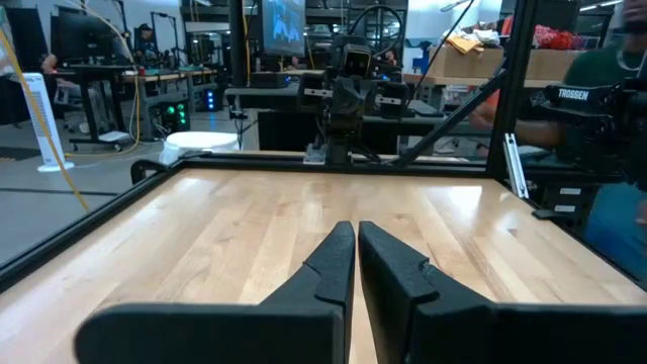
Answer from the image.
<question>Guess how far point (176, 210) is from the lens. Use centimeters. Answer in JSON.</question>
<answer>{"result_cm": 54.9}</answer>
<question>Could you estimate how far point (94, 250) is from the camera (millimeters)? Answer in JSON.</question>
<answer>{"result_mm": 430}</answer>
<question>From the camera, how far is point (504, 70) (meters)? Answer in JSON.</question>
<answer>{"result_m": 0.691}</answer>
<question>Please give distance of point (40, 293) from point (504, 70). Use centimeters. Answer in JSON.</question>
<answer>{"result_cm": 84.9}</answer>
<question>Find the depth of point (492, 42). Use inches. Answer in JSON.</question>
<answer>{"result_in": 71.0}</answer>
